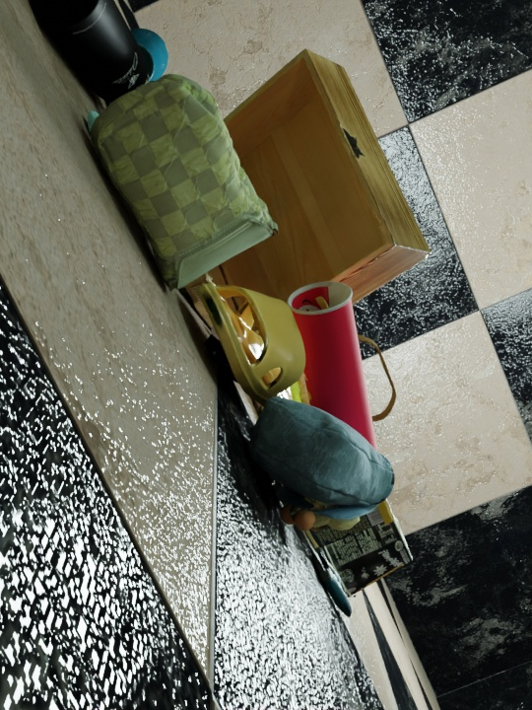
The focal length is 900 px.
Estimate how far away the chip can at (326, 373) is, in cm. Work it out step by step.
Edges: (341, 282), (368, 441)
Real size across the line of sight ≈ 18.1 cm
Apparent size = √((368 − 341)² + (441 − 282)²) = 161 px
Distance = focal length × real size ÷ apparent size = 900 × 18.1 ÷ 161 = 101.2 cm
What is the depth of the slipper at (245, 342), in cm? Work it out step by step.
Edges: (199, 284), (263, 404)
Real size across the line of sight ≈ 14.3 cm
Apparent size = √((263 − 199)² + (404 − 284)²) = 136 px
Distance = focal length × real size ÷ apparent size = 900 × 14.3 ÷ 136 = 94.6 cm
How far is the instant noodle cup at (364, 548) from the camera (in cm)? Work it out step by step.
Edges: (321, 552), (396, 518)
Real size across the line of sight ≈ 12.1 cm
Apparent size = √((396 − 321)² + (552 − 518)²) = 82 px
Distance = focal length × real size ÷ apparent size = 900 × 12.1 ÷ 82 = 132.8 cm
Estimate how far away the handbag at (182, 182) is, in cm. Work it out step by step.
Edges: (134, 89), (226, 261)
Real size across the line of sight ≈ 16.8 cm
Apparent size = √((226 − 134)² + (261 − 89)²) = 195 px
Distance = focal length × real size ÷ apparent size = 900 × 16.8 ÷ 195 = 77.5 cm
